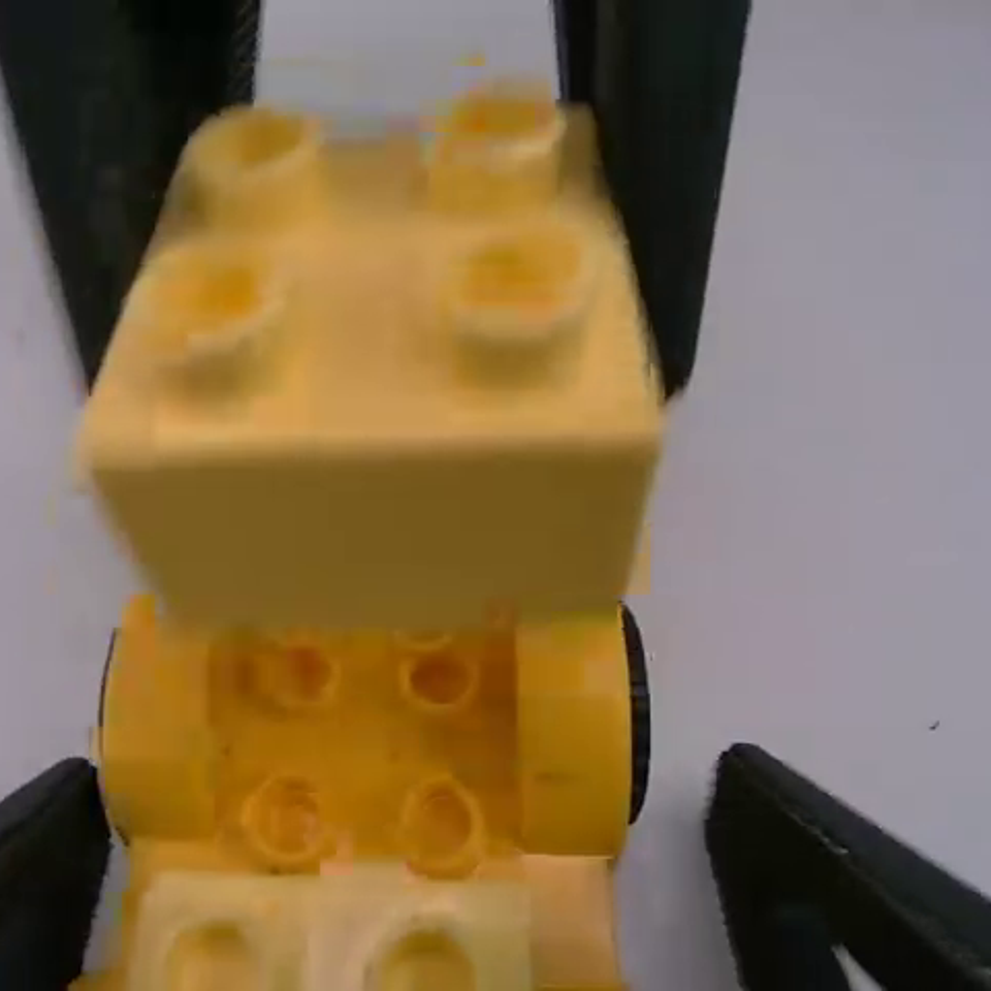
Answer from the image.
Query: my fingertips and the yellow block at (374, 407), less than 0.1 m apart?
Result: yes
